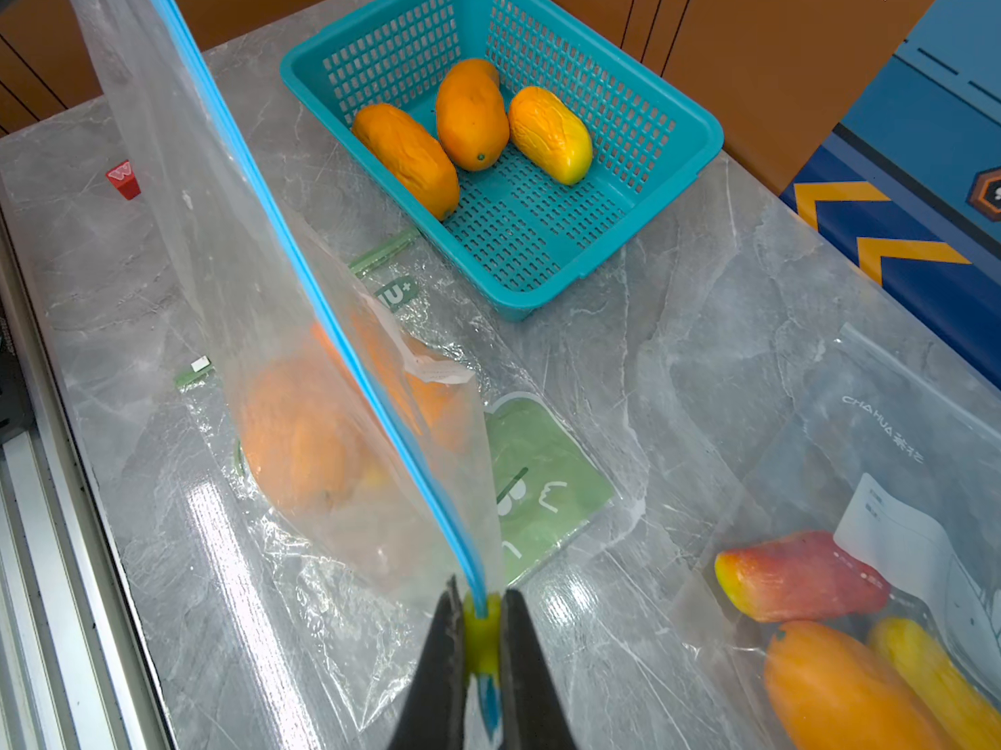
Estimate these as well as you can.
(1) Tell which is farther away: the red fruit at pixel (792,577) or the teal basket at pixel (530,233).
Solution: The farther one is the teal basket.
